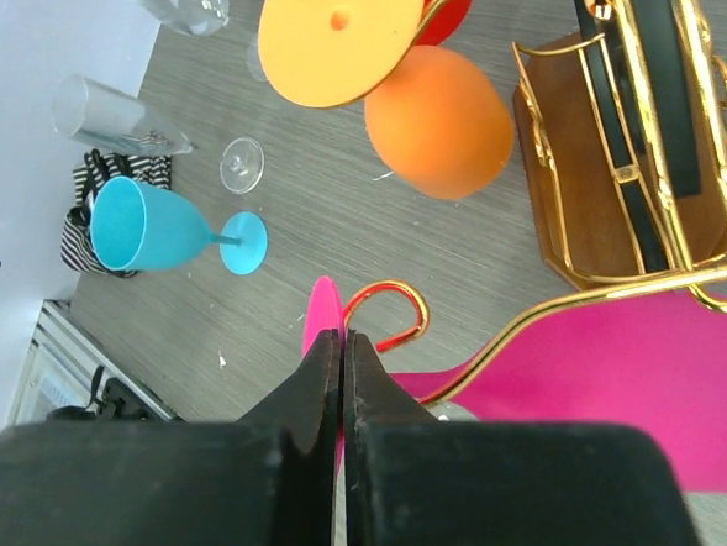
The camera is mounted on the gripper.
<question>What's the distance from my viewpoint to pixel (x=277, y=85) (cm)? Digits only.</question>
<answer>20.2</answer>
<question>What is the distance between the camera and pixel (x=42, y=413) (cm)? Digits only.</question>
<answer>75.3</answer>
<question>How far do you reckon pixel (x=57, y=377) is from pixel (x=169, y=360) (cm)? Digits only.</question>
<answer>25.7</answer>
